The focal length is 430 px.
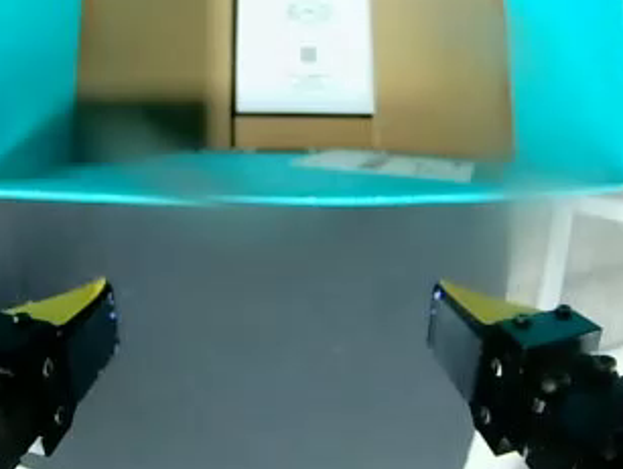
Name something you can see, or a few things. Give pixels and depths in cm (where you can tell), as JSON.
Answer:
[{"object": "box", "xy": [297, 169]}, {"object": "white sheet", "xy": [305, 23], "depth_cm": 31.8}]

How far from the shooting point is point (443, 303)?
105 millimetres

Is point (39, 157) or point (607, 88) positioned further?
point (39, 157)

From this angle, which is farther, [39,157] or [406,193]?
[39,157]

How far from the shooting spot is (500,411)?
7.7 cm

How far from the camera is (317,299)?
37.3cm

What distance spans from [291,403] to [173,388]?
4.39 inches

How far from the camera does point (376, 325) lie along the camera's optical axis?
1.261ft

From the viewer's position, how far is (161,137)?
328 millimetres

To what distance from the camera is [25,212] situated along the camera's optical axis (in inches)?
13.11

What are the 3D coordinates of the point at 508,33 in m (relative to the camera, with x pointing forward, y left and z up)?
(0.330, -0.184, 0.171)

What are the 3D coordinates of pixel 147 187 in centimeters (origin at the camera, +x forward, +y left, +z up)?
(20.0, 8.0, 2.1)

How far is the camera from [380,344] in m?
0.389

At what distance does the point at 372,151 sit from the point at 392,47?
0.089m

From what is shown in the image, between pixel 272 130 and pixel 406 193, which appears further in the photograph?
pixel 272 130

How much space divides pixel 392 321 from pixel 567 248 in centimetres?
19.9

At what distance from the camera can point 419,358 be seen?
0.397 meters

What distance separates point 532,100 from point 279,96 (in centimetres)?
21.5
